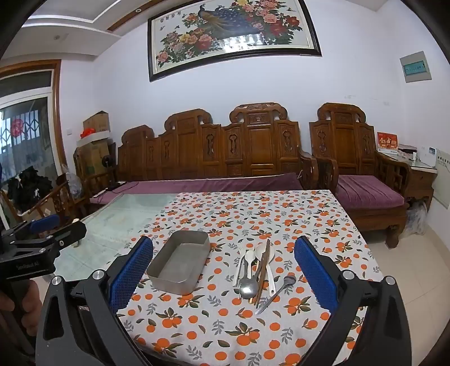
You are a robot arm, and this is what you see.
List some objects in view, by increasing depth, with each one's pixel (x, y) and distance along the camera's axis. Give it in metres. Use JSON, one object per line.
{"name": "metal spoon", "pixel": [249, 287], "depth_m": 0.351}
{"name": "metal spoon", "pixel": [288, 280], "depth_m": 0.363}
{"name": "brown wooden chopsticks", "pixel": [265, 255], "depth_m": 0.435}
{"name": "rectangular metal tray", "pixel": [177, 268], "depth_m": 0.448}
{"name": "white plastic spoon", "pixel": [249, 255], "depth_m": 0.454}
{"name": "white plastic spoon", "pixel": [259, 250], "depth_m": 0.470}
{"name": "wooden sofa", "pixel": [259, 139], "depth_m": 1.465}
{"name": "cardboard box", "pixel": [82, 170], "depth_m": 1.592}
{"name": "cardboard box", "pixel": [91, 154], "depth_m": 1.612}
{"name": "cardboard box", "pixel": [99, 122], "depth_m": 1.744}

